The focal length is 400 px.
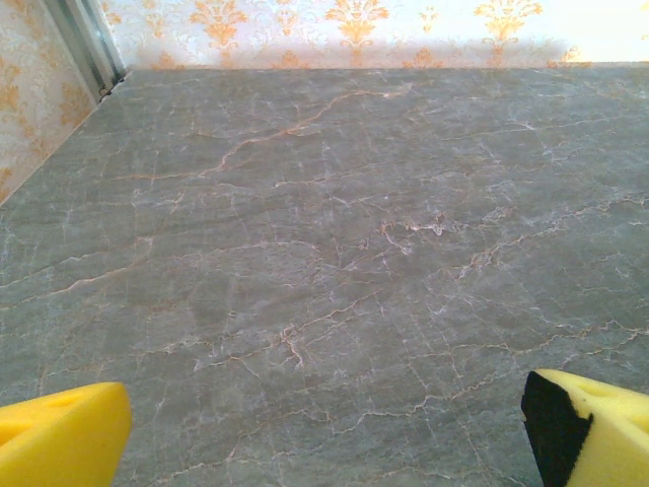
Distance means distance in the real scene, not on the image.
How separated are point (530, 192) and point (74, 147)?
13.45 inches

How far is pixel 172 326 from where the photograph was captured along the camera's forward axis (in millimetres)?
199

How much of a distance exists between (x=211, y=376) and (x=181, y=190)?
0.142 metres

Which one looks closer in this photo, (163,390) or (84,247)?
(163,390)

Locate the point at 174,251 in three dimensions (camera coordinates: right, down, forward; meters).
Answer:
(-0.085, 0.004, 0.235)

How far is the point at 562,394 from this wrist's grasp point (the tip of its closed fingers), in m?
0.050

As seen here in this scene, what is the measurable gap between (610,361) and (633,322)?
0.027m

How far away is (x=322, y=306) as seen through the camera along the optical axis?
0.203m

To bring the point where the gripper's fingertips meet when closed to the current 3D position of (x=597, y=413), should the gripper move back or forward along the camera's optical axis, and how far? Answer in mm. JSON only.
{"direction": "back", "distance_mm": 24}

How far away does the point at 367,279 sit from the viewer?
21.3 cm

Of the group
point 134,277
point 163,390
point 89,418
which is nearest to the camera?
point 89,418

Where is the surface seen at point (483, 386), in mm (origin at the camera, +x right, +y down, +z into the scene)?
(70, 61, 171)

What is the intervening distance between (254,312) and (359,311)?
0.053m

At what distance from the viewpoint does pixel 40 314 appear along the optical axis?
0.208 meters

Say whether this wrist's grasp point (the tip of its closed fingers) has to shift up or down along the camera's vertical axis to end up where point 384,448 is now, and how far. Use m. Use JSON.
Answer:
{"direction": "down", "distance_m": 0.046}

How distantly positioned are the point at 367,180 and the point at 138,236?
0.151m

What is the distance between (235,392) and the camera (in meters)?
0.175

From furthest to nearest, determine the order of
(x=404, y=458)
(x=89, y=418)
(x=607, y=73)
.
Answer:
(x=607, y=73)
(x=404, y=458)
(x=89, y=418)

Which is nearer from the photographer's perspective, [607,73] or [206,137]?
[206,137]

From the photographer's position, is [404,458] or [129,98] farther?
[129,98]

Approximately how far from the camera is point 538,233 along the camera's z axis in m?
0.227

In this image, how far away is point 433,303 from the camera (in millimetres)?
200

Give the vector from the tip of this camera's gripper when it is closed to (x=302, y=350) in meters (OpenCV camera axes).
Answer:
(-0.009, 0.015, 0.093)

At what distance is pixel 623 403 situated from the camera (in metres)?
0.072

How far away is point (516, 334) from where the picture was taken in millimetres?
186

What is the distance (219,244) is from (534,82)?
306mm

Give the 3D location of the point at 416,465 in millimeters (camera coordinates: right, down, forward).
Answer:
(37, 84, 151)
